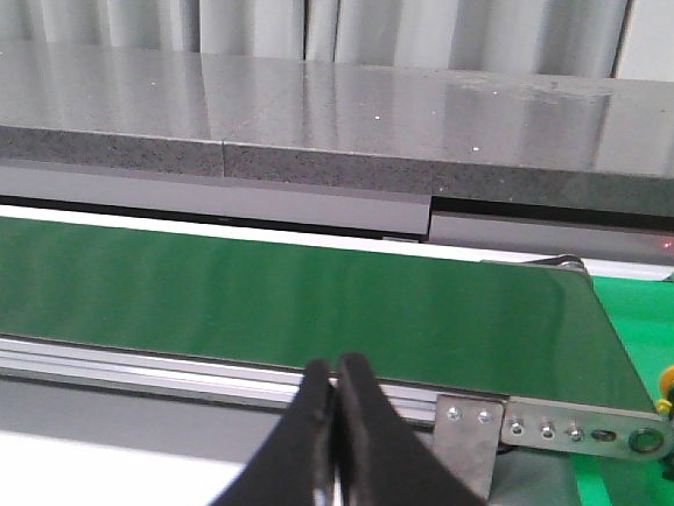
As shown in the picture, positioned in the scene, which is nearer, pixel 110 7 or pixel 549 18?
pixel 549 18

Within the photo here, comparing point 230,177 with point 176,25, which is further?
point 176,25

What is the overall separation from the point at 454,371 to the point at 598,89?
0.828 metres

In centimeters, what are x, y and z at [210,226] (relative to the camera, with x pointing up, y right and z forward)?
(2.9, -14.0, 63.4)

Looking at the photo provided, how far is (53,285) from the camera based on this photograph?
376mm

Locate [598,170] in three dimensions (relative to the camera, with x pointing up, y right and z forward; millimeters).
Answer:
(79, 252, 558)

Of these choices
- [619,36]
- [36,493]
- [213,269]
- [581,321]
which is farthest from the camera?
[619,36]

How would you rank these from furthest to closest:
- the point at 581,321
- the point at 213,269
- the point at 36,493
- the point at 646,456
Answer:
the point at 213,269
the point at 581,321
the point at 36,493
the point at 646,456

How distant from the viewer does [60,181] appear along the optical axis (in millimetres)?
649

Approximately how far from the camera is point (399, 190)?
0.587 meters

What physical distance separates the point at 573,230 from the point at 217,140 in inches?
15.01

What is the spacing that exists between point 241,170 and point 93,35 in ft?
2.819

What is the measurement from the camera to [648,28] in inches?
40.41

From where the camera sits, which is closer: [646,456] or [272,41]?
[646,456]

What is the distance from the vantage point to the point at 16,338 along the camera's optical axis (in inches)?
12.79

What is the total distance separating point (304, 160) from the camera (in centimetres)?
58.7

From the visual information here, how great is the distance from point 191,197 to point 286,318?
0.328 m

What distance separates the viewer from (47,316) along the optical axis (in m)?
0.344

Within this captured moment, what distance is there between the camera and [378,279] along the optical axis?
1.316 ft

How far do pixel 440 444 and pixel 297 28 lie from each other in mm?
1053

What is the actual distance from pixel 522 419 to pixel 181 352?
0.183 meters

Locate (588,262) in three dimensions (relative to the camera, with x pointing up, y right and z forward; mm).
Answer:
(-10, 256, 593)

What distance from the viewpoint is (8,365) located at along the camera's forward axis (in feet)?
1.085
